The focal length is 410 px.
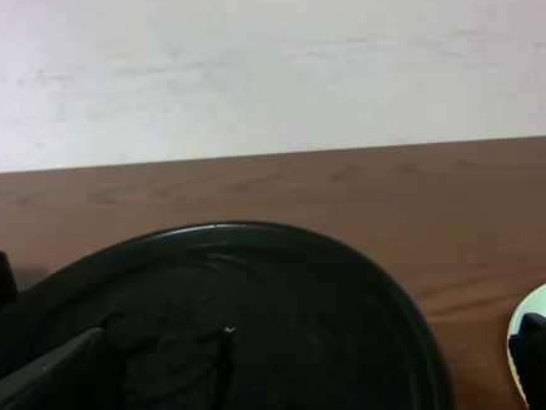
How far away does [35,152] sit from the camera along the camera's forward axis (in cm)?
67.6

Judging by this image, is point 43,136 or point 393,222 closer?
point 393,222

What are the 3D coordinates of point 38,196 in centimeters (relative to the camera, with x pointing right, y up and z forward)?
(-32.9, 1.2, 59.5)

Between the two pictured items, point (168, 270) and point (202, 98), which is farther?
point (202, 98)

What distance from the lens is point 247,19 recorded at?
0.528m

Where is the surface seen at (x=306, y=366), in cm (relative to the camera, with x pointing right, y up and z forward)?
(2.4, -11.3, 28.2)

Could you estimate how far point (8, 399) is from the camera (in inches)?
2.66

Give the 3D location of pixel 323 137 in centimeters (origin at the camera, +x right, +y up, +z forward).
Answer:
(7.6, 10.1, 60.1)

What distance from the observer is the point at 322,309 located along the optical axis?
1.072 feet

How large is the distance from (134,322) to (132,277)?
0.063 meters

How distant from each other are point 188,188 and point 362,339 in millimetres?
341

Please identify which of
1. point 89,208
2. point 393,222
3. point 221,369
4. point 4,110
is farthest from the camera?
point 4,110

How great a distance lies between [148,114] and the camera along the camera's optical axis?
617 millimetres

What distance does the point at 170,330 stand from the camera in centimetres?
33.2

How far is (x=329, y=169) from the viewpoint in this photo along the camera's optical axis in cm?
55.1

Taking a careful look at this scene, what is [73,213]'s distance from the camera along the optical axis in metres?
0.535

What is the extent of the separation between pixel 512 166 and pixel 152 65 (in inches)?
19.74

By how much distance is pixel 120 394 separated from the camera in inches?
11.27

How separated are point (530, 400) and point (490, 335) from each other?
0.744 feet

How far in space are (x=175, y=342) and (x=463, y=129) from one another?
0.482 metres

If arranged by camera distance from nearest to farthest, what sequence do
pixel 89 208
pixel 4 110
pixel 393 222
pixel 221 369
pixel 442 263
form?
pixel 221 369 → pixel 442 263 → pixel 393 222 → pixel 89 208 → pixel 4 110

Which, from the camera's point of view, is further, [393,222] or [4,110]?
[4,110]

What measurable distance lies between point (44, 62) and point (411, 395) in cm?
62.4
